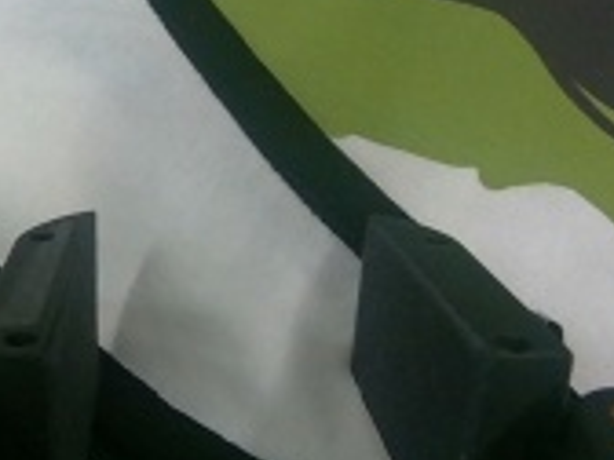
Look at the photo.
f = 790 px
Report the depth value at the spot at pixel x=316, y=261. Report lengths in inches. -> ~4.1in
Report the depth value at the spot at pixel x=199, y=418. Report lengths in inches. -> ~3.8in
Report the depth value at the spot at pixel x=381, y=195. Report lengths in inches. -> ~4.2in
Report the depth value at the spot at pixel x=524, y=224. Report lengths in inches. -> ~4.4in
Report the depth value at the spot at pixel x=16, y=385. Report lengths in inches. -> ~2.6in
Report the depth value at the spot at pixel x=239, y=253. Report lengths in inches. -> ~4.1in
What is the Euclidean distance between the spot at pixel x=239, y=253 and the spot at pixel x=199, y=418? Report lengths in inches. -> ~0.9in
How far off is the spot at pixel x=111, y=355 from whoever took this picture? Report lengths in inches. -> ~4.0in
